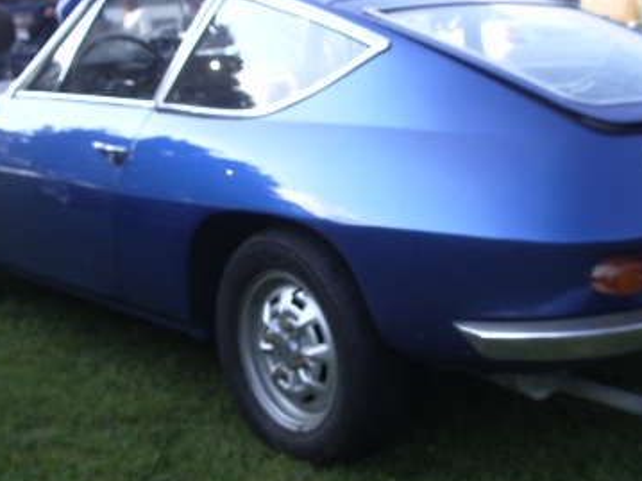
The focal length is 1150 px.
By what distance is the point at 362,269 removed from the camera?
3.04 metres

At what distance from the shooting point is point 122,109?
3983 millimetres

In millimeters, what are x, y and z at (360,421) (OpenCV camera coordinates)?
(110, 501, 3198)

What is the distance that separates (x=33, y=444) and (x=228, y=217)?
0.97 m

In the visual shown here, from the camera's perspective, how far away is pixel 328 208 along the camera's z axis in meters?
3.10

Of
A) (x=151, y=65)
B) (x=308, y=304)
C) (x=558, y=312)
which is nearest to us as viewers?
(x=558, y=312)

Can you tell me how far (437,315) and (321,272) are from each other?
0.40 meters

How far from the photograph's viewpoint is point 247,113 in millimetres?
3487

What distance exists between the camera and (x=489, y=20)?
3.63 metres

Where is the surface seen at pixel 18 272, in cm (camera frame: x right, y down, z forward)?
(-119, 13, 462)

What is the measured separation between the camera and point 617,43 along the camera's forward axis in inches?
147

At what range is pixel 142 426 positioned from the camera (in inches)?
149

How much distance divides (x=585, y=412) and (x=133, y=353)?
180 cm

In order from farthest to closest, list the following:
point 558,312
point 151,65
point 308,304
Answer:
point 151,65 > point 308,304 > point 558,312

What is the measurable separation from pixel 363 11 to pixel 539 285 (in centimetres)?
112

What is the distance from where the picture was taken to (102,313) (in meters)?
5.09

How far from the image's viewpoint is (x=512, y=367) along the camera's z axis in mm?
2885

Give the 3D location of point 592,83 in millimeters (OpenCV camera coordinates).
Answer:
(772, -447, 3218)

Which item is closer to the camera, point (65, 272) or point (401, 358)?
point (401, 358)

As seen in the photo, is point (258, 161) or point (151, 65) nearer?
point (258, 161)

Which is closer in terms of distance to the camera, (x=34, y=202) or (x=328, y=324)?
(x=328, y=324)

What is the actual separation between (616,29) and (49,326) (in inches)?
104

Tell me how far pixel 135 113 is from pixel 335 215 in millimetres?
1129
